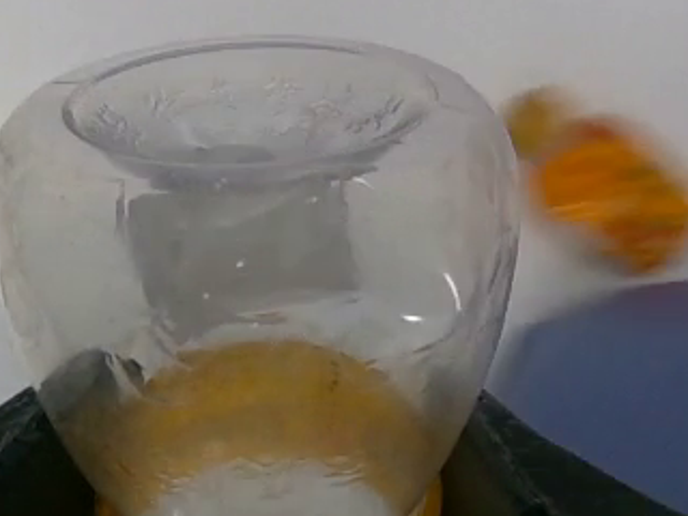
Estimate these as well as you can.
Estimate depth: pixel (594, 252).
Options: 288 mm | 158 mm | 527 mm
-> 527 mm
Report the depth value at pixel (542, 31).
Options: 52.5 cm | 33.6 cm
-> 52.5 cm
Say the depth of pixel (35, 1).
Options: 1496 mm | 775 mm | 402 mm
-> 402 mm
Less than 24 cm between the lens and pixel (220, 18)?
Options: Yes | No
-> No
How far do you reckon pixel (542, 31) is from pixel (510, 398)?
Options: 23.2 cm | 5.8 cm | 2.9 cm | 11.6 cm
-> 23.2 cm
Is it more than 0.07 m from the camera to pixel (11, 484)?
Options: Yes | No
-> Yes
